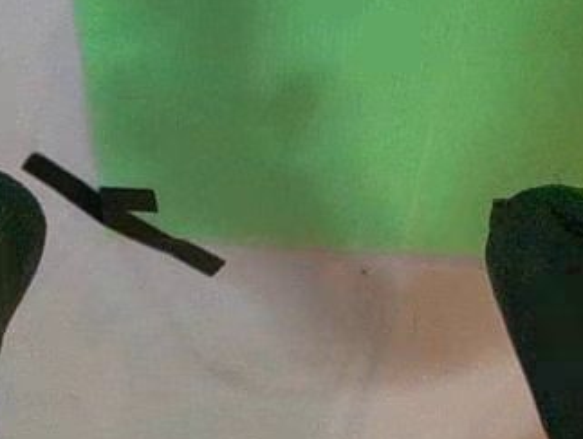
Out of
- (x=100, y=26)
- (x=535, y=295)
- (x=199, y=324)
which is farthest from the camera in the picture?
(x=199, y=324)

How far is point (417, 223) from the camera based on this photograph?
0.385 metres

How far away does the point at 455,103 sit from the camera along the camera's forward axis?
33.7 centimetres

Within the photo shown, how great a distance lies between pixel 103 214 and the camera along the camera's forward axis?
0.381m

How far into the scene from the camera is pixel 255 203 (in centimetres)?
37.6

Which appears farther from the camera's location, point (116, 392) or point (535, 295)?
point (116, 392)

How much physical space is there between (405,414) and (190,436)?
5.82 inches

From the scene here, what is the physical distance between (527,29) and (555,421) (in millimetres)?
253

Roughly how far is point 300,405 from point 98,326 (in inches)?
5.70

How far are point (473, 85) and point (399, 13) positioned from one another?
5.0cm

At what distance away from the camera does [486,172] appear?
36.3cm

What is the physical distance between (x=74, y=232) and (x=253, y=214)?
0.323ft

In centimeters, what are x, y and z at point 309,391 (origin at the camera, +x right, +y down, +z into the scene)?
(1.0, 10.9, 48.7)

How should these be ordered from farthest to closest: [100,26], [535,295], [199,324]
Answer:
1. [199,324]
2. [100,26]
3. [535,295]

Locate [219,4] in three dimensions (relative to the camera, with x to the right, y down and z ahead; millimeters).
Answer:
(-30, -89, 300)

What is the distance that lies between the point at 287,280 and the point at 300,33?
154mm

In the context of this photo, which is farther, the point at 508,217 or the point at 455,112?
the point at 455,112

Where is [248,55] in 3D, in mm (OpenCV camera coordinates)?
(-19, -71, 317)

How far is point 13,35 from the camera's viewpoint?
0.309 m

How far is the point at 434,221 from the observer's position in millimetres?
385

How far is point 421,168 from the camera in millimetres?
362

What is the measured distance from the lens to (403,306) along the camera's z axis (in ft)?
1.407

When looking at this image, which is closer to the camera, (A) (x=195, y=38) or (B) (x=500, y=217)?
(B) (x=500, y=217)
